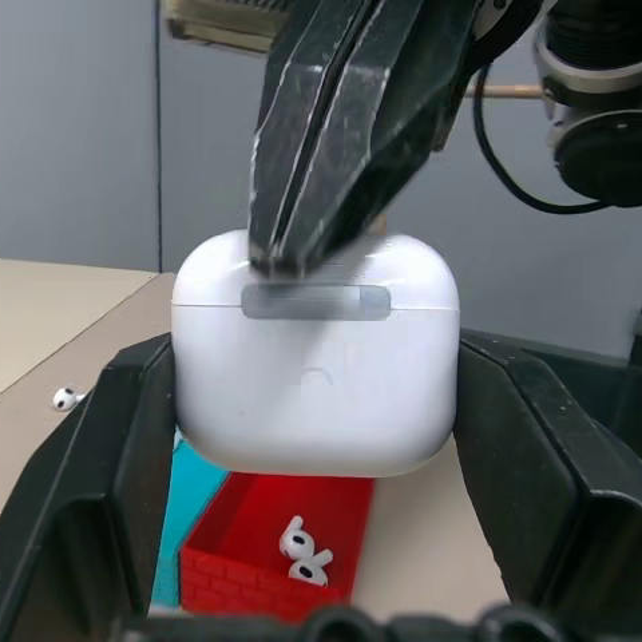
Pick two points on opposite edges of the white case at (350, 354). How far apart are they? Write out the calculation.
True size: about 4.8 cm
Endpoints: (174, 349), (456, 358)
Size in pixels = sqrt((456 - 174)^2 + (358 - 349)^2) = 282 px
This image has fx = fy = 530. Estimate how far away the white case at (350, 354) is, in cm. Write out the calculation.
Depth = focal length * true size / size in pixels = 530 * 4.8 / 282 = 9.0 cm
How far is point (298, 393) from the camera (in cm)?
8.9
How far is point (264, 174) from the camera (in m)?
0.07
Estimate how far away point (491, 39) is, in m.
0.11
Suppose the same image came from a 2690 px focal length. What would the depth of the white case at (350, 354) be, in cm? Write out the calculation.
Depth = focal length * true size / size in pixels = 2690 * 4.8 / 282 = 45.8 cm
